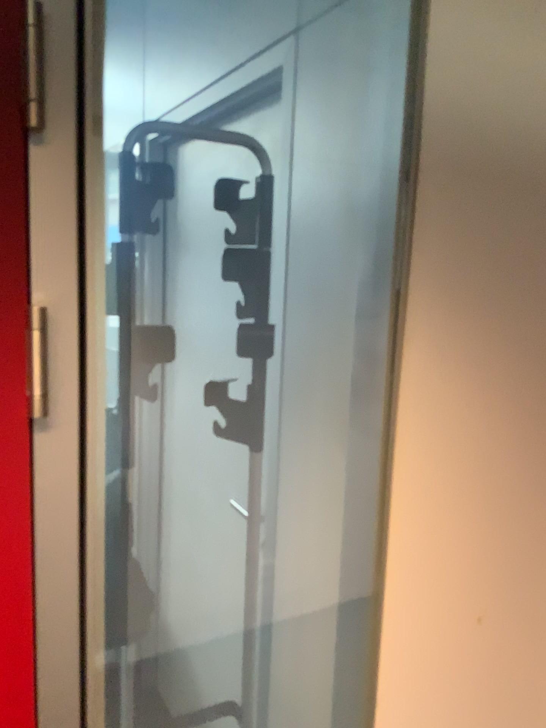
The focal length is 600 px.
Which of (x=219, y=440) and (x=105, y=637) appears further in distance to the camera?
(x=219, y=440)

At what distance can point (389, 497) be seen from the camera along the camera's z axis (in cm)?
95

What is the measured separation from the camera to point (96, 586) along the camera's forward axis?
0.74 m

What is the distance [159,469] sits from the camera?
193cm

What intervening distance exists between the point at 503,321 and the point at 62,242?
2.38 feet

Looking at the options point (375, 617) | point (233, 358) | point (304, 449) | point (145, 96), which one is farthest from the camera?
point (145, 96)

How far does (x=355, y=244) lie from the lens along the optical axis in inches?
39.8

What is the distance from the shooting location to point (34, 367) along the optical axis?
656 mm

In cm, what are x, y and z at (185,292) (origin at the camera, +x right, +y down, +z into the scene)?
(-25, -18, 173)

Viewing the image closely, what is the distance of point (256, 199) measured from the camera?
1.45 m

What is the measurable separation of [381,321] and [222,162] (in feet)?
3.24

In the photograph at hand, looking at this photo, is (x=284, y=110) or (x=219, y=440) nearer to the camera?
(x=284, y=110)

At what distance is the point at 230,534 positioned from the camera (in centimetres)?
177

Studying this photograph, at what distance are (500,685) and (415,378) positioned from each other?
26.6 inches

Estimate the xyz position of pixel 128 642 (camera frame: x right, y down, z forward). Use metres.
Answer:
(-0.23, 0.46, 0.97)

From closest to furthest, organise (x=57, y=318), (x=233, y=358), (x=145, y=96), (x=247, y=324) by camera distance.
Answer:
(x=57, y=318), (x=247, y=324), (x=233, y=358), (x=145, y=96)

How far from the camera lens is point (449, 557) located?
1041 mm

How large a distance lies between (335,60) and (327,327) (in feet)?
1.65

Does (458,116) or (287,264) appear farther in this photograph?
(287,264)

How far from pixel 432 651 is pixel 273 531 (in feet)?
1.54

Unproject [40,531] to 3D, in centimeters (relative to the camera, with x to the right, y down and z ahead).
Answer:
(-27, 20, 69)

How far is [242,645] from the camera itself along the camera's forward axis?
5.14 ft

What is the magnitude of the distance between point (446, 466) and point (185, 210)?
113 cm
